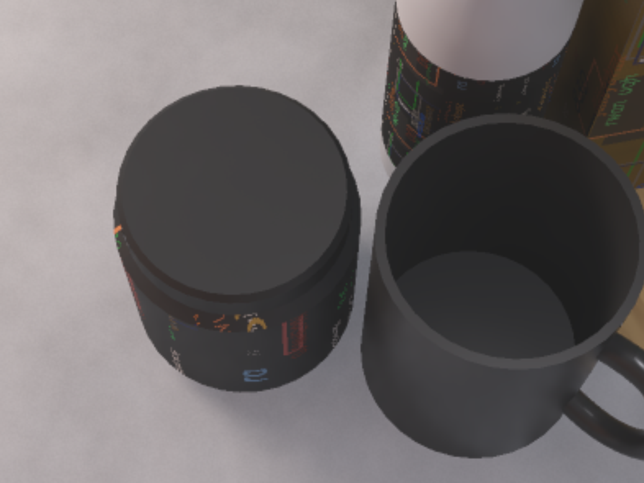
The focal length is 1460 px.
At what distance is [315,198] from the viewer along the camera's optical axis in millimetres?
440

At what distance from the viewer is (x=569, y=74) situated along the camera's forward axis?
49.7 cm

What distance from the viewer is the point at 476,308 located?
524 millimetres

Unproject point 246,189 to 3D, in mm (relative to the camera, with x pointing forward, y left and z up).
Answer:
(441, 23, 16)

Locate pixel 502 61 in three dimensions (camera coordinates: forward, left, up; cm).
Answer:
(43.1, -5.3, 5.3)

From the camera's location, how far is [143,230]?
43.6 centimetres

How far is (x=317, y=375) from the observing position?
1.699 feet

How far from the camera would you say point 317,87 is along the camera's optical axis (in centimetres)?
56.0

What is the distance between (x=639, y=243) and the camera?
1.378ft

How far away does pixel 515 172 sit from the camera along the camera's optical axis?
46.6cm

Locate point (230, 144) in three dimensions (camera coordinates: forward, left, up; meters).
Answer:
(0.447, 0.028, 0.029)

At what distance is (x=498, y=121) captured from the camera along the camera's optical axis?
17.08 inches
